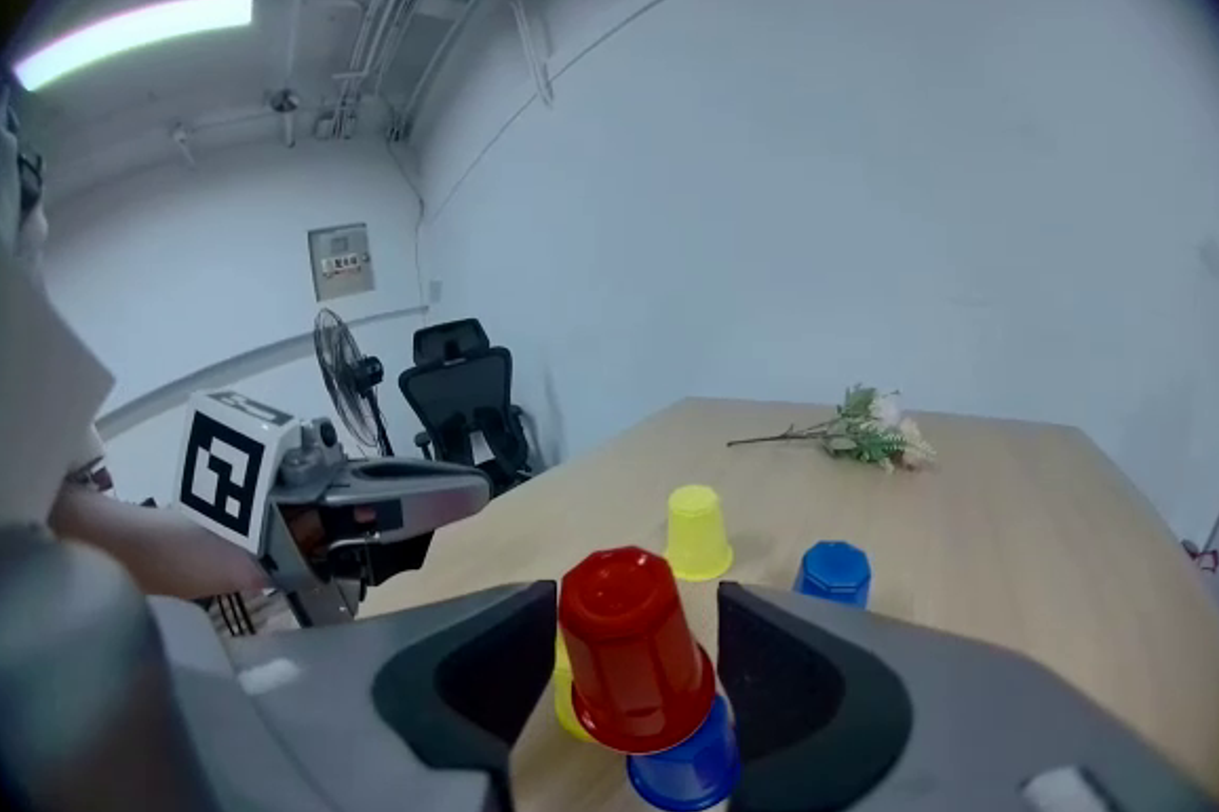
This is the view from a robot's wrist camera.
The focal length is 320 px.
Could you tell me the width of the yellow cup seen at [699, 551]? Around 0.054 m
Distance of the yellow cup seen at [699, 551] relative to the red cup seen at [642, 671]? Around 0.218 m
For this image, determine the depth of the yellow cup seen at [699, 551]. Around 0.295 m
